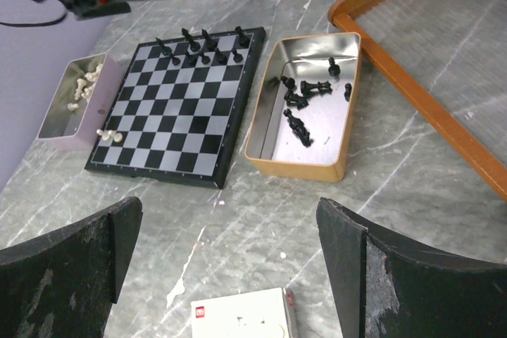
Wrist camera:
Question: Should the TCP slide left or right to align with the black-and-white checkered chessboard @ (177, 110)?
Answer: left

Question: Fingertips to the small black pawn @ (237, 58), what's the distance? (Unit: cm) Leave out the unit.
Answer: 39.5

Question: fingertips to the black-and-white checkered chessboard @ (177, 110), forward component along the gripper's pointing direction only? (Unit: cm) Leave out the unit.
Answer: 31.6

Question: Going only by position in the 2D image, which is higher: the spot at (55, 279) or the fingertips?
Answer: the fingertips

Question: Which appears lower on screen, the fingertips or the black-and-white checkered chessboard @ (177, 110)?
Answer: the fingertips

